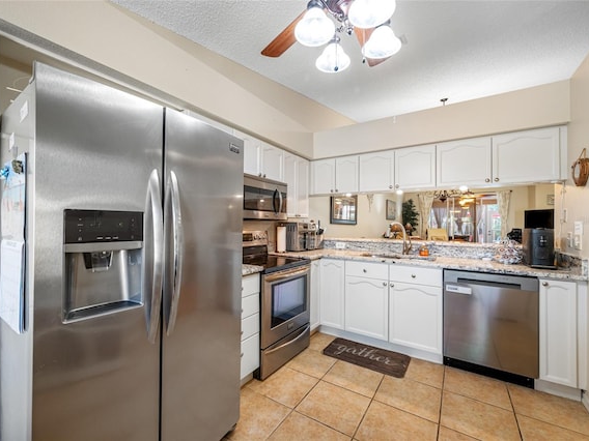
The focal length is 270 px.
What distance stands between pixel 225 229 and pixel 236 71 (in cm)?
184

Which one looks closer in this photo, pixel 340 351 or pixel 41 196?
pixel 41 196

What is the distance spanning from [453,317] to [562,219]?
1.22 meters

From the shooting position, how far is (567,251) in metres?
2.27

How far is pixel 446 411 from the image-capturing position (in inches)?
75.1

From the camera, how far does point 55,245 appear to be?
2.89 ft

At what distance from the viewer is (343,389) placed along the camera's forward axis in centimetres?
211

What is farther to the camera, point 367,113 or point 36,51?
point 367,113

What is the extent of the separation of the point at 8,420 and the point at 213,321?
0.82 m

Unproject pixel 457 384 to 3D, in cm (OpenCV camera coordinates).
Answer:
(129, 131, 222)

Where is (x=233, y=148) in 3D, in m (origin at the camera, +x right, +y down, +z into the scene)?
(-0.36, -0.42, 1.59)

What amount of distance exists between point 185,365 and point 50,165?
102 cm

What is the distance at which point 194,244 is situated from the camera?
1337mm

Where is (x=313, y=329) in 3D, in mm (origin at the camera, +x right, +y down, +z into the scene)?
(209, 1220, 3064)

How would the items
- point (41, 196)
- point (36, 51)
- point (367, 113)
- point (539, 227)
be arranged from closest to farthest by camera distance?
point (41, 196) → point (36, 51) → point (539, 227) → point (367, 113)

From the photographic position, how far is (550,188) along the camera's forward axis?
11.7 ft

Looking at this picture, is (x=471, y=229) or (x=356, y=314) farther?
(x=471, y=229)

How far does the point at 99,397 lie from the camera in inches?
39.2

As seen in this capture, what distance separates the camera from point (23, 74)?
57.4 inches

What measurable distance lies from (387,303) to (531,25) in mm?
2494

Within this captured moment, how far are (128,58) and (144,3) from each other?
0.48m

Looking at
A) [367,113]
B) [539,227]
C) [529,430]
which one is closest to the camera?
[529,430]

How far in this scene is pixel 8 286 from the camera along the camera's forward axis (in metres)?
1.00
